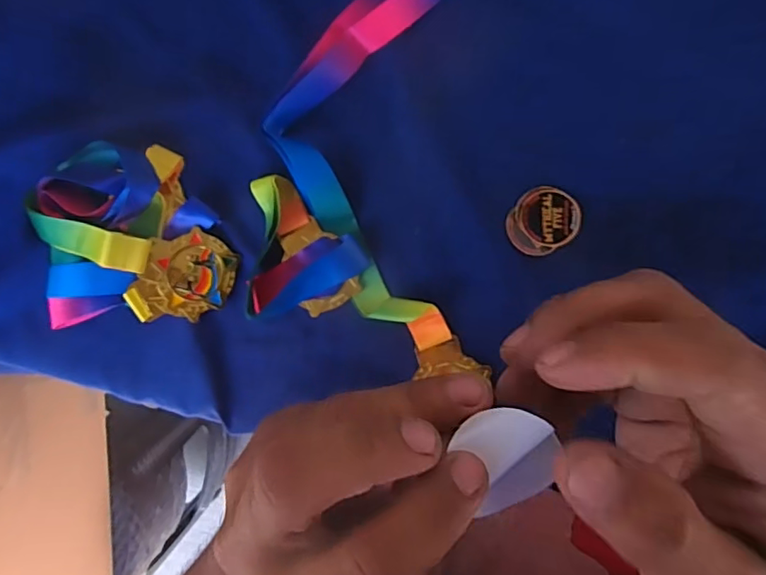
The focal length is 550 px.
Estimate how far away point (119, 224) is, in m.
0.393
